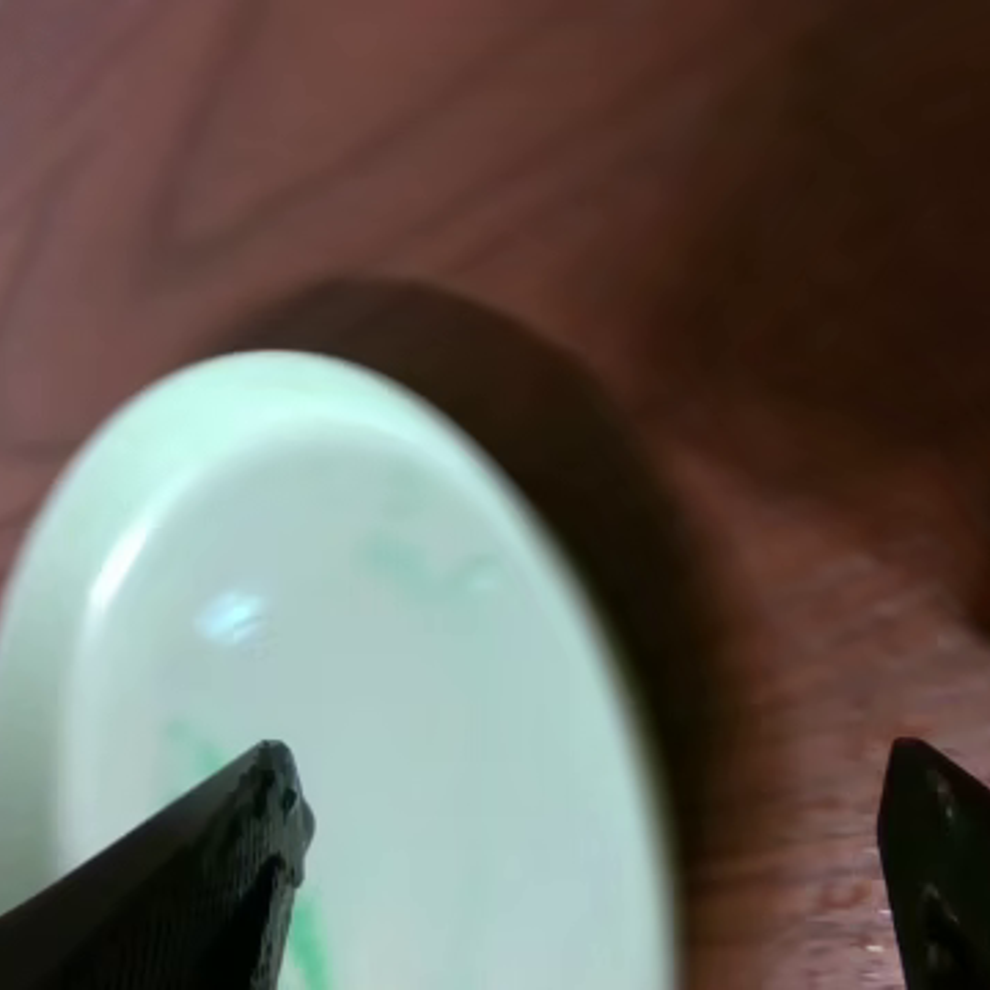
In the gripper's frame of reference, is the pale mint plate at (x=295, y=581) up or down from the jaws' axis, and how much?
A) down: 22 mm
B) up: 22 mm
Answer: A
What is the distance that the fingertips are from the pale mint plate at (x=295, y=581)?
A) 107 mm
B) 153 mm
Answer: A
